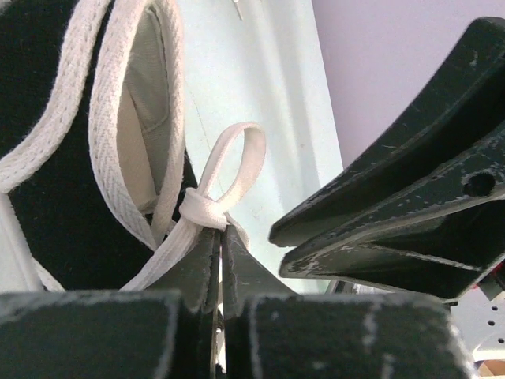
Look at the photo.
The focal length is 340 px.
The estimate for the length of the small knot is 1.8 centimetres.
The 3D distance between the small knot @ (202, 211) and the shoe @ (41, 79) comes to 6.1 centimetres.
